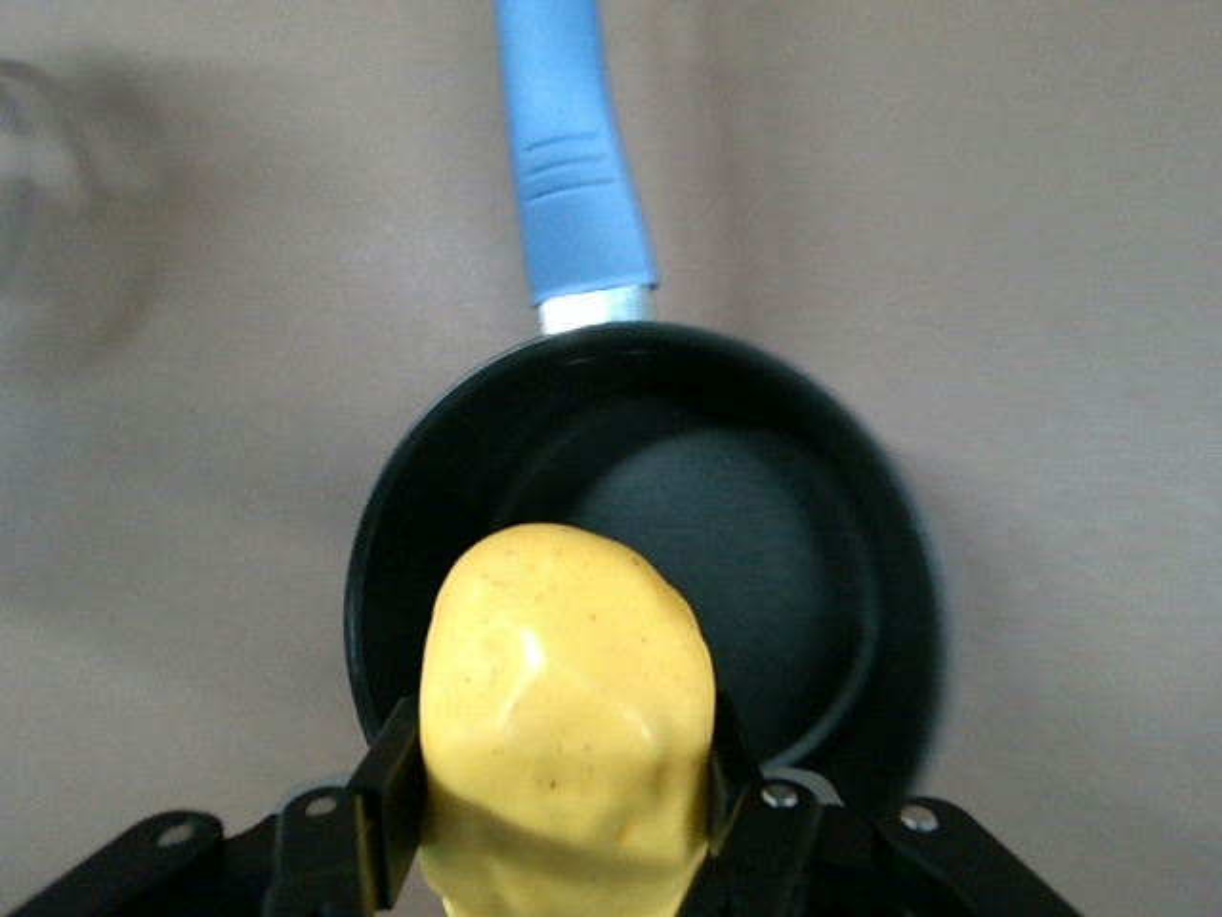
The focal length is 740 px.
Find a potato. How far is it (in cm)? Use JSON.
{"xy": [566, 682], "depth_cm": 12.0}
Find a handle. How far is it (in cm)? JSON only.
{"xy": [579, 211], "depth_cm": 20.6}
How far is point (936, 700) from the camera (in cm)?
18.1
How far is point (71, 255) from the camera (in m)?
0.371
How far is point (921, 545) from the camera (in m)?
0.179
